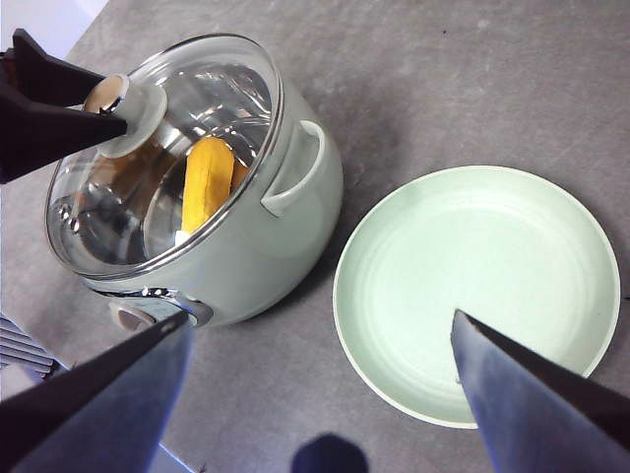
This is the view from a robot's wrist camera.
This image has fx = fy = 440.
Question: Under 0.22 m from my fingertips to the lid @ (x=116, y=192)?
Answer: No

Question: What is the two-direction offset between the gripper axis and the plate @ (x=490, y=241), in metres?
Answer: Aligning the claw with the plate @ (x=490, y=241) in the gripper frame takes 0.133 m right and 0.059 m down.

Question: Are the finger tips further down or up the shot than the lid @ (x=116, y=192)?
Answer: The finger tips are further down in the shot.

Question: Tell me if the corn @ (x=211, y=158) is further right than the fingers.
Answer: No

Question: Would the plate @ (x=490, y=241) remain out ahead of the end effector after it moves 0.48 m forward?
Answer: No

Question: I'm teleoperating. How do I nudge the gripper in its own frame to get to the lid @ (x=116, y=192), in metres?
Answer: The TCP reaches the lid @ (x=116, y=192) after a tool-frame translation of 0.200 m left, 0.046 m down and 0.305 m forward.

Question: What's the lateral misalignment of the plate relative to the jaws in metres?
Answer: The lateral offset of the plate from the gripper fingertips is 0.133 m right.

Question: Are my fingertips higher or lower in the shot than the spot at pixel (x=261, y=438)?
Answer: In the shot, the fingertips appear higher than the spot at pixel (x=261, y=438).

